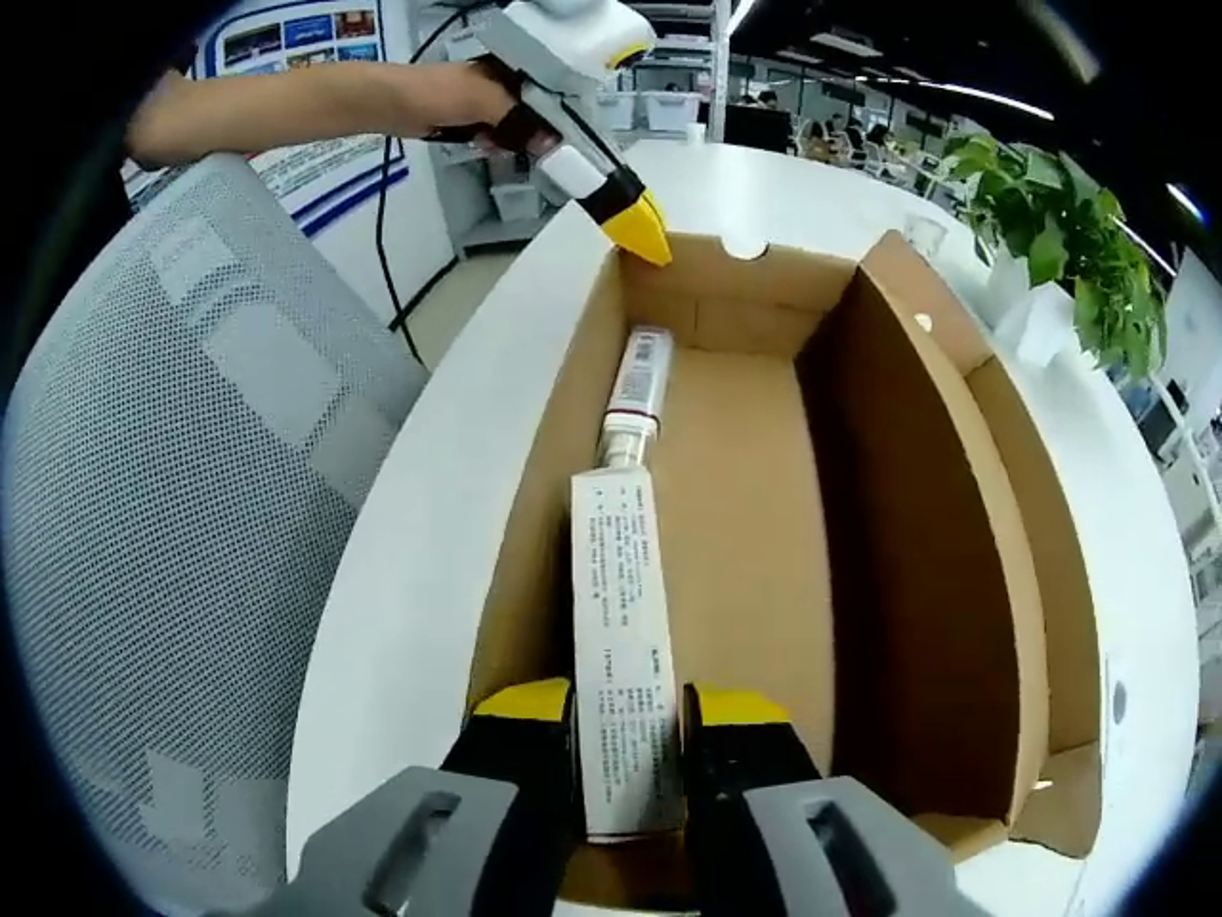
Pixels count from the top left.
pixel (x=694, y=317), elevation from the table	3 centimetres
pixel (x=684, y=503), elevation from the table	0 centimetres
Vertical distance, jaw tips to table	4 centimetres
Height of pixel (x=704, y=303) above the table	4 centimetres
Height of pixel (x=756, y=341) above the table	2 centimetres
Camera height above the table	18 centimetres
